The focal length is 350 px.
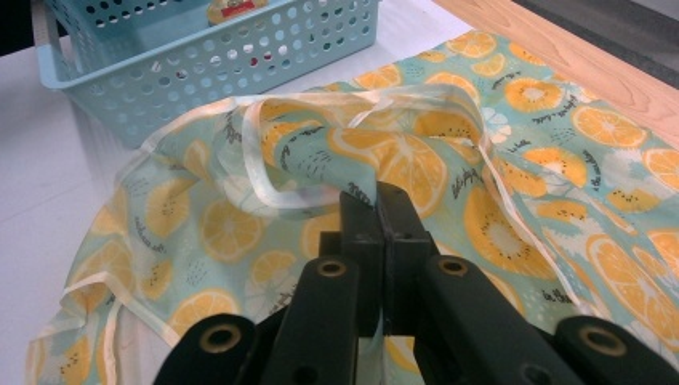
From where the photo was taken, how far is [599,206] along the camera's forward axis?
0.238 m

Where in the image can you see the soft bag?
(447,161)

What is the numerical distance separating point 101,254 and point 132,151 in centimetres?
11.8

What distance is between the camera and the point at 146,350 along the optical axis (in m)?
0.220

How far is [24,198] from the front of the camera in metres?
0.296

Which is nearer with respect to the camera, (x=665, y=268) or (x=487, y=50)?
(x=665, y=268)

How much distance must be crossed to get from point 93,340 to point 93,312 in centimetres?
2.0

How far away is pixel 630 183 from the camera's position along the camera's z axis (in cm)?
25.1

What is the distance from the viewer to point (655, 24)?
1286 millimetres

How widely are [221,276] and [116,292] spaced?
6.8 cm

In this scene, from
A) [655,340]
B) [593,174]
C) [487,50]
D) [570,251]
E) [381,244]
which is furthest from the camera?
[487,50]

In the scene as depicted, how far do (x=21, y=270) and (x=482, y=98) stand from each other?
39.6 centimetres

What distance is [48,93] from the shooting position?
0.368 meters

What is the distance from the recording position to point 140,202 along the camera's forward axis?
0.237 m

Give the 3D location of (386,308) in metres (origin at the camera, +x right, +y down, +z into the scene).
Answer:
(0.011, 0.028, 0.082)

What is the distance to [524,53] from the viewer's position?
1.090 feet

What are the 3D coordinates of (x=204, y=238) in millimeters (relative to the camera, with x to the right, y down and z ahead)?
(-98, 34, 253)

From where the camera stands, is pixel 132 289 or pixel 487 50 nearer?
pixel 132 289
